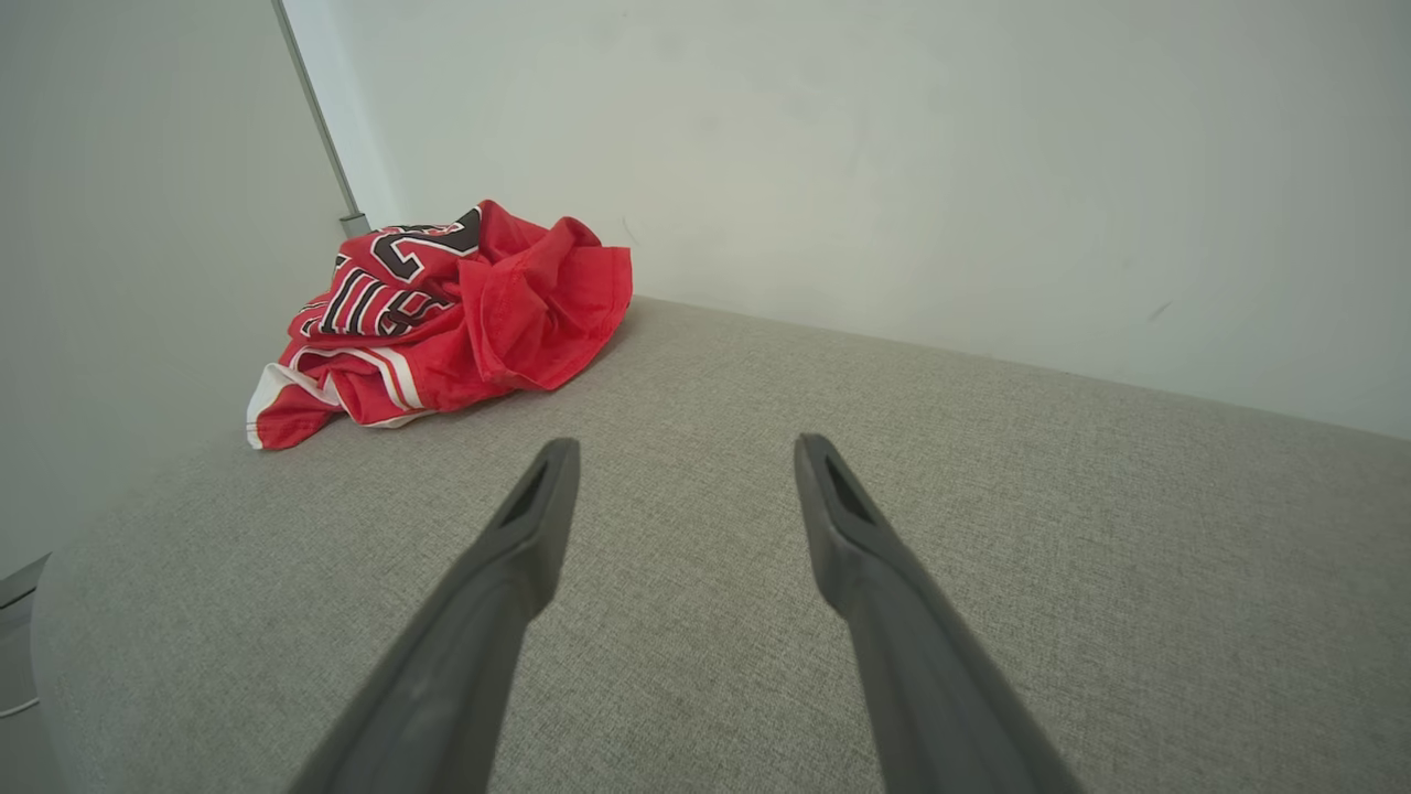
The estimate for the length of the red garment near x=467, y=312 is 25.5 cm.
